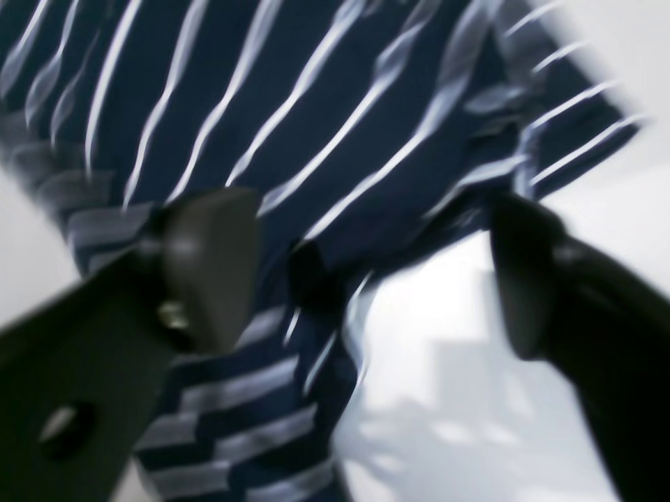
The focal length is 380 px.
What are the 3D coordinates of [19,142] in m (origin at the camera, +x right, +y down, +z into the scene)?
(-0.206, -0.071, 0.269)

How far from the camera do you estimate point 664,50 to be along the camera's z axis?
7.37 inches

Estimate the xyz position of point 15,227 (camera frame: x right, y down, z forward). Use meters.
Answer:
(-0.208, -0.015, 0.268)

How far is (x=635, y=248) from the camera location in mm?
188

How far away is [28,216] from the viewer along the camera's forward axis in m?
0.267

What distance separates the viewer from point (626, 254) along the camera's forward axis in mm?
189

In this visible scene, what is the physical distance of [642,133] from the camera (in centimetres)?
18.8

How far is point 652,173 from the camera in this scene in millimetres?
187

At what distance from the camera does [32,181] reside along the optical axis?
0.867 ft

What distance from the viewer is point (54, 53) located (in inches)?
9.78

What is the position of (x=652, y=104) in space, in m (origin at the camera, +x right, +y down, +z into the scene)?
(0.168, -0.078, 0.187)

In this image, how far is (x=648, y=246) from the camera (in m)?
0.187
